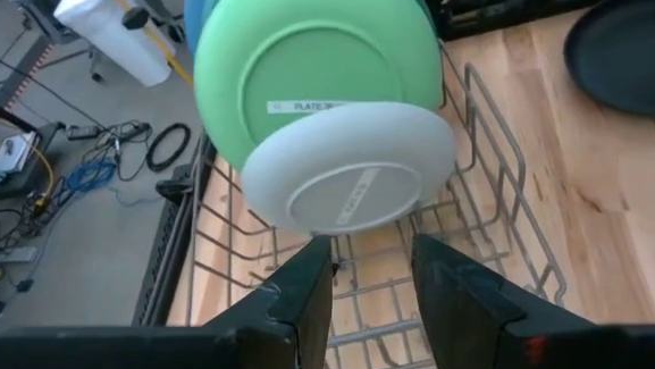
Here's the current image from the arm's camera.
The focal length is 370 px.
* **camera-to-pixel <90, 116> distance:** 2.68 meters
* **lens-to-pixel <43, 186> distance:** 2.37 meters
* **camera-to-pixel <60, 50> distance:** 3.62 meters
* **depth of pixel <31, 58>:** 3.48 meters
